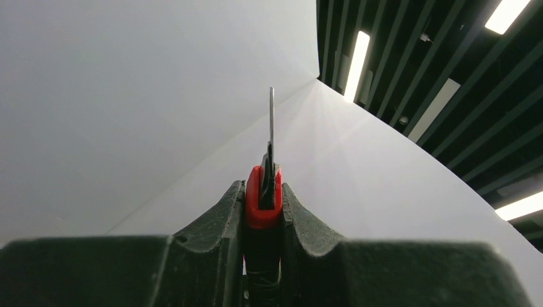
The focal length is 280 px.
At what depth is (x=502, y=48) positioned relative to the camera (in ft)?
7.239

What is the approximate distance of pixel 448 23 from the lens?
8.010 ft

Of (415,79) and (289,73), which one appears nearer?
(289,73)

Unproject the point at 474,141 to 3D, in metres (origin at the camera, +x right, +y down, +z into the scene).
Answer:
(2.168, -0.152, 2.853)

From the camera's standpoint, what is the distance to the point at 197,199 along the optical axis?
2.731 ft

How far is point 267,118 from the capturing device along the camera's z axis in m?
0.952

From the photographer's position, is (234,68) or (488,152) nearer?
(234,68)

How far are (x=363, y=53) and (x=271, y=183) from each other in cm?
384.9

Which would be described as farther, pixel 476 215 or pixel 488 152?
pixel 488 152

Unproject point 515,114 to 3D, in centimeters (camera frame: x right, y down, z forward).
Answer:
(213.4, -36.1, 234.3)

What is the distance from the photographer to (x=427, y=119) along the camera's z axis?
10.585 feet

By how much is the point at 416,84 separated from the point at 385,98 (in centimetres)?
53.0

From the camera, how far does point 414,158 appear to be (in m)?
0.815

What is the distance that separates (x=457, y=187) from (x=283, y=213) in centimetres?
84.6

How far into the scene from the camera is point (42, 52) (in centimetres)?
42.1

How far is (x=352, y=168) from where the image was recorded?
0.821m

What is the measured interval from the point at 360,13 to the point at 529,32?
1.673 metres
